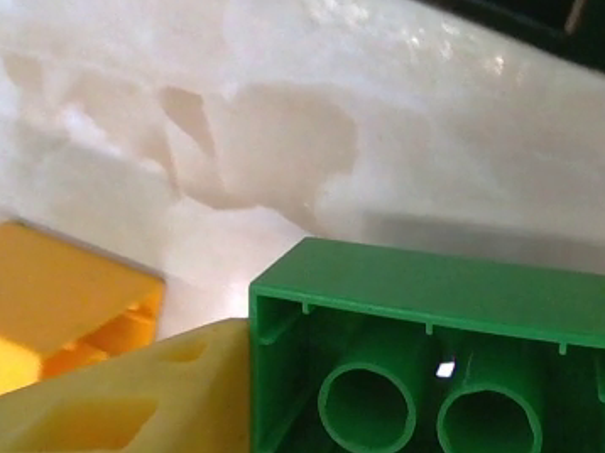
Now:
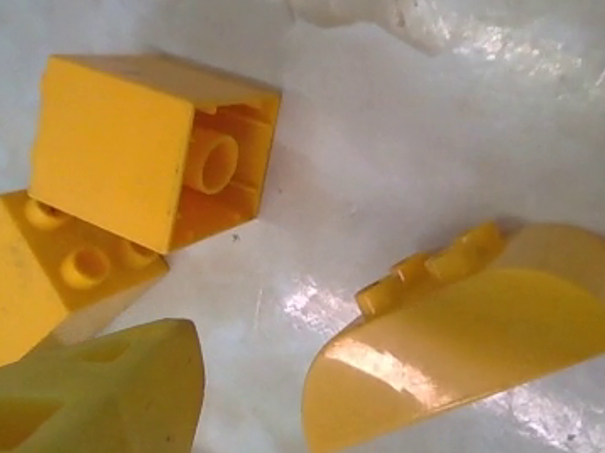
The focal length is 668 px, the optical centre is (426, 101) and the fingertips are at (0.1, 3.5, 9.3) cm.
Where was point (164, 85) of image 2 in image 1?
[6, 321]
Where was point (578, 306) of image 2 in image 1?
out of view
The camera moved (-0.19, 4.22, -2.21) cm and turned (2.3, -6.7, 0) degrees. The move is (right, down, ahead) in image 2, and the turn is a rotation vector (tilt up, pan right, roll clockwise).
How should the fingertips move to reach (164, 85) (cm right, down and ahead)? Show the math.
Same point in image 1: (6, 321)
Lens distortion: small
Without the rotation = (6, 321) rotated by (-2.3, 6.7, 0) degrees = (103, 336)
Parallax in y = 336 − 85 = 251 px
Pixels from centre = 336 − 101 = 235 px
Depth = (focal length × move down − pixels from centre × move ahead) ÷ parallax = (668 × 4.22 − 235 × (-2.21)) ÷ 251 = (2818.96 − (-519.35)) ÷ 251 = 3338.31 ÷ 251 = 13.3 cm
Right of the camera = (x − centre x) × depth ÷ focal length = (164 − 426) × 13.3 ÷ 668 = -5.2 cm
Down from the camera = (y − centre y) × depth ÷ focal length = (85 − 101) × 13.3 ÷ 668 = -0.3 cm
Offset = (right, down, depth) − fingertips = (-5.2, -0.3, 13.3) − (0.1, 3.5, 9.3) = (-5.3, -3.8, 4.0) cm
If I closed now, would that point be between the fingertips? no
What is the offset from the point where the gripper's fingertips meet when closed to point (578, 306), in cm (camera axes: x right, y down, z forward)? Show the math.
Same point in image 1: out of view, so can't triangulate
Estimated depth ≈ 10.4 cm
Right of the camera = (x − centre x) × depth ÷ focal length = (578 − 426) × 10.4 ÷ 668 = 2.4 cm
Down from the camera = (y − centre y) × depth ÷ focal length = (306 − 101) × 10.4 ÷ 668 = 3.2 cm
Offset = (right, down, depth) − fingertips = (2.4, 3.2, 10.4) − (0.1, 3.5, 9.3) = (2.3, -0.3, 1.1) cm
If I closed now, would that point be between the fingertips? maybe
